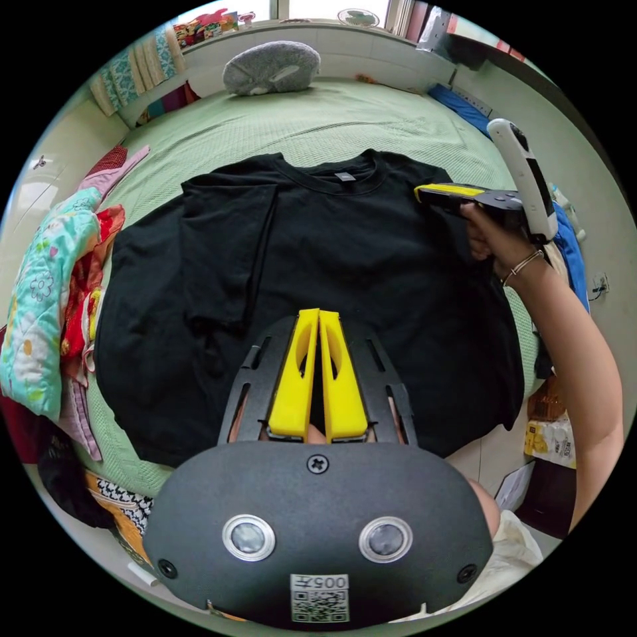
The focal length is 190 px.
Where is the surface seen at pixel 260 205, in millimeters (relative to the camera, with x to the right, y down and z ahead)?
(-83, -162, 232)

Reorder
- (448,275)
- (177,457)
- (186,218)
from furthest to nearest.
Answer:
(448,275)
(186,218)
(177,457)

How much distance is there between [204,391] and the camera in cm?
19.7

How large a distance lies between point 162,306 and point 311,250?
0.22 m

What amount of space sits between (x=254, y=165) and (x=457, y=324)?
1.430 feet

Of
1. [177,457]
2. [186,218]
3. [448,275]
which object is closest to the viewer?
[177,457]

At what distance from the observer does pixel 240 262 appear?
215 mm

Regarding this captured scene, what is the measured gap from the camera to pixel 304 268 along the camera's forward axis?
0.23 metres

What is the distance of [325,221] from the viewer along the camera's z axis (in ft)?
0.87

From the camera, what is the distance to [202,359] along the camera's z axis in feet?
0.65

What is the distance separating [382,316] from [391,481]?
0.22m

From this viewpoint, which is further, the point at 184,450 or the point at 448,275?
the point at 448,275

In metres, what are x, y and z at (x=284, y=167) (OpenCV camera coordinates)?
(-0.061, -0.267, 0.264)

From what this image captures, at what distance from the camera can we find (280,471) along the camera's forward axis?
0.141 feet

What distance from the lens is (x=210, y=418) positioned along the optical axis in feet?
0.64

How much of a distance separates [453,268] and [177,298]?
0.43 meters

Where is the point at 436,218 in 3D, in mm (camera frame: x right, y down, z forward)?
(230, -196, 291)

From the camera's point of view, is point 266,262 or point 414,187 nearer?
point 266,262

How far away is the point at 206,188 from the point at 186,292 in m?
0.18

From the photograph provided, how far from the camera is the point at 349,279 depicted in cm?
24.8

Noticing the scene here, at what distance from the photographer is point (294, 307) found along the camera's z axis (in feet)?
0.71

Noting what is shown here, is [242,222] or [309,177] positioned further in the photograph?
[309,177]

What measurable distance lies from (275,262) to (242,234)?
0.06 meters
